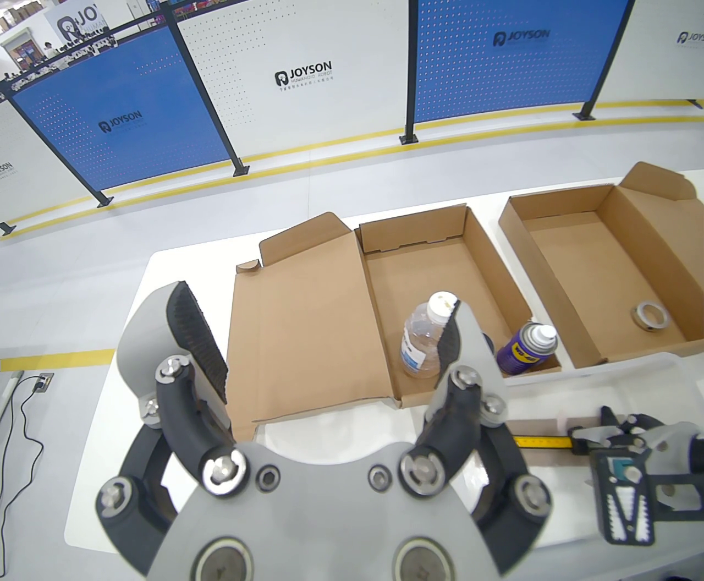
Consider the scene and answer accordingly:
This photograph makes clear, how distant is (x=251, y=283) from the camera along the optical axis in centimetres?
54.1

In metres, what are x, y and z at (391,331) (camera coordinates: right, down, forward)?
(0.099, 0.065, 0.451)

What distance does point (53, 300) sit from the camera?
1.79 metres

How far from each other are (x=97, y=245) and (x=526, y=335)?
9.322 ft

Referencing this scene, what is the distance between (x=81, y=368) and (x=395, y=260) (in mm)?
1889

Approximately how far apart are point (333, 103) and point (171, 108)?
4.052ft

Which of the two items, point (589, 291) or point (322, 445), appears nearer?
point (322, 445)

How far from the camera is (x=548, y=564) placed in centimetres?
26.6

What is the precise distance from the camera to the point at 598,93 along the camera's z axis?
188.2cm

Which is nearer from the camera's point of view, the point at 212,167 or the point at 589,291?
the point at 589,291

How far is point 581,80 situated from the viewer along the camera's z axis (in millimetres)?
1826

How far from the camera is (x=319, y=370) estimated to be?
0.39m

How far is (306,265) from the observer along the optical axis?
506 millimetres

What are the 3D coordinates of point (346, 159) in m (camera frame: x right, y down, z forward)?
(0.111, -1.120, 2.180)

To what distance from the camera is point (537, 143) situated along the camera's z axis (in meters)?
1.92

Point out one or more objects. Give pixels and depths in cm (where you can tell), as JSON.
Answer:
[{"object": "clear bottle", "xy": [424, 340]}, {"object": "blue spray can", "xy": [527, 346], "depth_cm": 31.3}, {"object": "metal ring", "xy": [649, 316]}]

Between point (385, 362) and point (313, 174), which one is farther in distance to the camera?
point (313, 174)

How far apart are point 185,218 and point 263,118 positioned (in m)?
1.01
